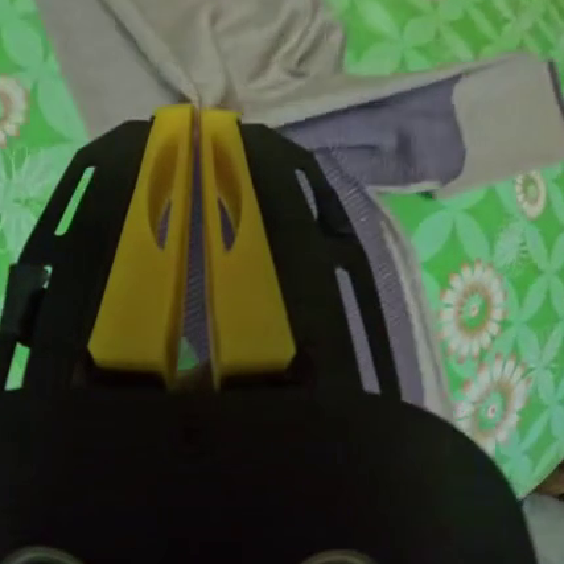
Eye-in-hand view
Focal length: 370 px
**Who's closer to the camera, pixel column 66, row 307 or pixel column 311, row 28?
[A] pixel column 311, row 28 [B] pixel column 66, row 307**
[B] pixel column 66, row 307

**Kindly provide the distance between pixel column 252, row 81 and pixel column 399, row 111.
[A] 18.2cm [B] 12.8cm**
[B] 12.8cm

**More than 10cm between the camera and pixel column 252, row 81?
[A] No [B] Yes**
[B] Yes

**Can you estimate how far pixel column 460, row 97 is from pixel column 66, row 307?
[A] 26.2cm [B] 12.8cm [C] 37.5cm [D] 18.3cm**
[C] 37.5cm

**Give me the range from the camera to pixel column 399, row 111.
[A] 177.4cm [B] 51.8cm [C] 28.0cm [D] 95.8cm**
[C] 28.0cm

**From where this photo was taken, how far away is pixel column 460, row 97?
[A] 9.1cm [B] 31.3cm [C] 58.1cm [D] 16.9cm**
[B] 31.3cm

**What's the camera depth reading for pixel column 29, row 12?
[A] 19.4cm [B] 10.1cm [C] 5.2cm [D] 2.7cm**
[A] 19.4cm

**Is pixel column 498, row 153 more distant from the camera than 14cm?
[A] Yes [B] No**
[A] Yes

